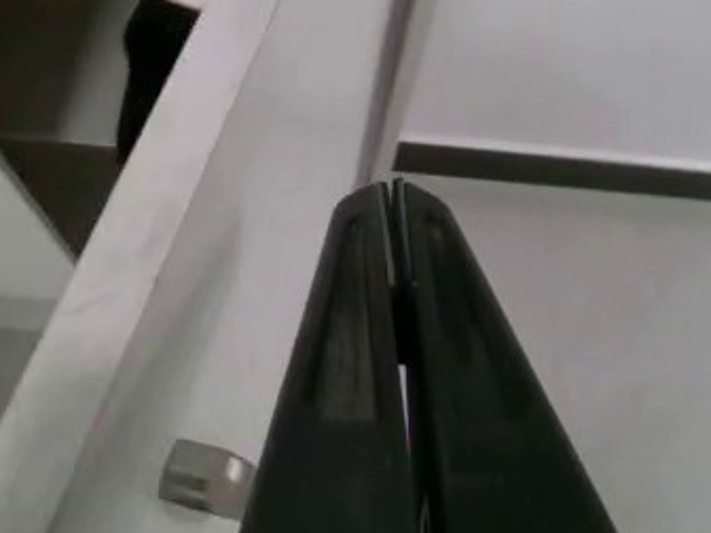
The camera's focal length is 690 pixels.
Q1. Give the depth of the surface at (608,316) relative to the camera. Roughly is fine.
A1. I'd say 94 centimeters.

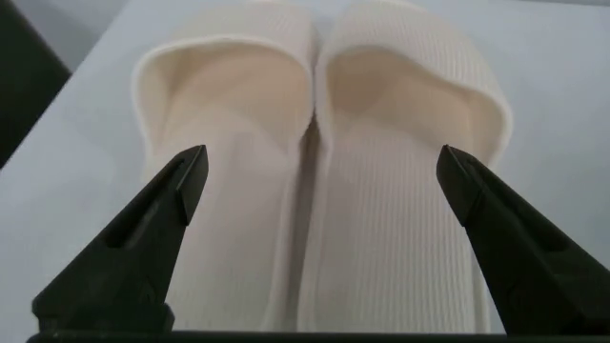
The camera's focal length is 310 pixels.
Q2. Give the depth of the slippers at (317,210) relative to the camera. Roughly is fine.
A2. I'd say 22 centimeters.

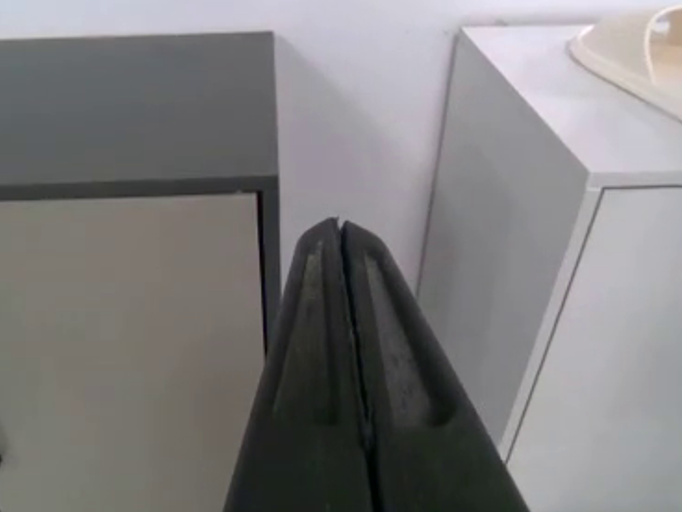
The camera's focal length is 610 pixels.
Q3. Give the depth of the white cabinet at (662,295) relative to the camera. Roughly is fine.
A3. I'd say 43 centimeters.

